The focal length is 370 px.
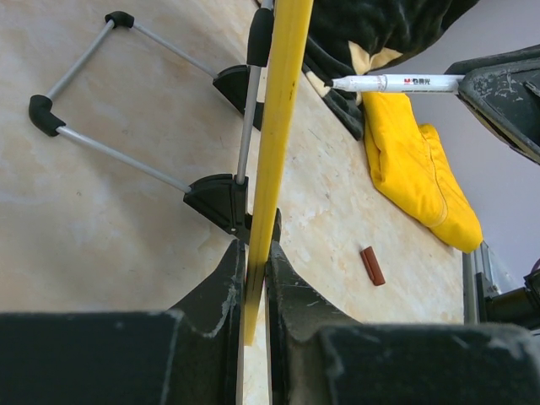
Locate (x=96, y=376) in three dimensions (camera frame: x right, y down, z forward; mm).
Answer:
(-18, 18, 36)

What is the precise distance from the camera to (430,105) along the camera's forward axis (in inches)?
31.27

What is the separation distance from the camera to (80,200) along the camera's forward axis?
7.64 inches

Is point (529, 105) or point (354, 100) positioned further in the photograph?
point (354, 100)

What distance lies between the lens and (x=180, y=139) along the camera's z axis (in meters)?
0.280

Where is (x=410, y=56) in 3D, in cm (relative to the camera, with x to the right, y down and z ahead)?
(24.2, -25.3, 63.5)

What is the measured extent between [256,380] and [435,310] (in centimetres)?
32.9

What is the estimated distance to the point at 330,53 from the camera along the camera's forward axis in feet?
1.881

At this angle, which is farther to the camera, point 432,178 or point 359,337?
point 432,178

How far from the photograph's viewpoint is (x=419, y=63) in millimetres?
775

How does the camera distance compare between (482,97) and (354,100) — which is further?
(354,100)

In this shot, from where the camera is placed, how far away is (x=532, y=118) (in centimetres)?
21.3

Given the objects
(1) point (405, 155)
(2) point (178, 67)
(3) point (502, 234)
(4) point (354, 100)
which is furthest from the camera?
(3) point (502, 234)

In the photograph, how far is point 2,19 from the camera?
21.6 centimetres

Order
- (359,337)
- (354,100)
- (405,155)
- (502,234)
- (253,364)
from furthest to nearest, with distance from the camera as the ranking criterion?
(502,234) > (354,100) > (405,155) > (253,364) > (359,337)

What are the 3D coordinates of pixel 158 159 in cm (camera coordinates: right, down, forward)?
(-7.8, -3.0, 25.2)

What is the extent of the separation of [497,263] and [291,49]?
0.950m

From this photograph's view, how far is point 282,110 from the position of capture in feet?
0.262

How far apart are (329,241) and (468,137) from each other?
23.24 inches

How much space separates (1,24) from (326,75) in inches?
17.94

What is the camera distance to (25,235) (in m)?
0.165

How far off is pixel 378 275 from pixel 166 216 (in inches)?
9.63

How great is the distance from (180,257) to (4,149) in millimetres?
109
